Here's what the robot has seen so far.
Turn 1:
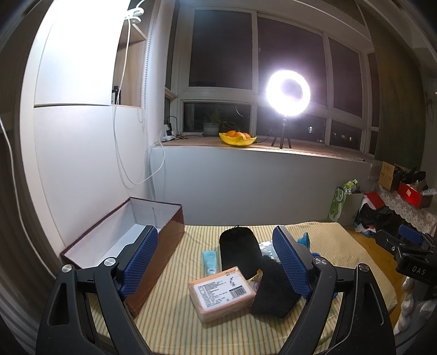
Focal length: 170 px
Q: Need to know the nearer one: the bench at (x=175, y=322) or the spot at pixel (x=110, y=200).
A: bench at (x=175, y=322)
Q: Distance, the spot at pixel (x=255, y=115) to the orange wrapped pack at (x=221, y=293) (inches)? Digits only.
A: 57.0
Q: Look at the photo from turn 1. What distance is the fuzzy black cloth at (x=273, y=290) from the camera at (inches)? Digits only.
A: 9.6
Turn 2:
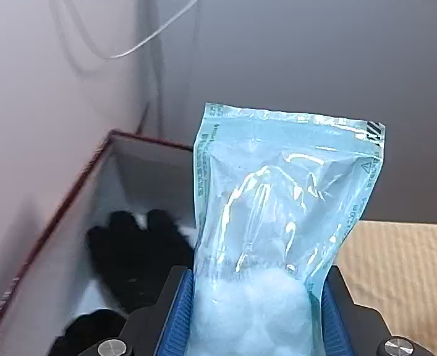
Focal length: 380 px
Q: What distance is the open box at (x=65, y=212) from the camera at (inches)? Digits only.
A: 9.9
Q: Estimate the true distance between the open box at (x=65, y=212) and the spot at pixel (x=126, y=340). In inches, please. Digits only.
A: 7.3
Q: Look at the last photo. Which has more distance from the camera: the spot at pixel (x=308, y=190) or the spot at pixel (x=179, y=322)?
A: spot at pixel (x=308, y=190)
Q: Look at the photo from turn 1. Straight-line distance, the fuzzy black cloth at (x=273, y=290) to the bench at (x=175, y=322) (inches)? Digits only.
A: 7.6
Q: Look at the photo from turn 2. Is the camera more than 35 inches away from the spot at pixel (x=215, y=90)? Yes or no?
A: No
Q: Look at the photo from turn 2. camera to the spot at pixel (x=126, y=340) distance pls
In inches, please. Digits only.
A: 3.4
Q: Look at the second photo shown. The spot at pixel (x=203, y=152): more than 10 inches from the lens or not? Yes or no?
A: No
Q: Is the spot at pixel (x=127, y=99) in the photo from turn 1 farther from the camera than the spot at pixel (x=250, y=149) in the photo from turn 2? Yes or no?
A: Yes
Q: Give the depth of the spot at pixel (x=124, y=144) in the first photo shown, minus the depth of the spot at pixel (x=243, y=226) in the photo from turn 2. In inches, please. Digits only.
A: 16.6
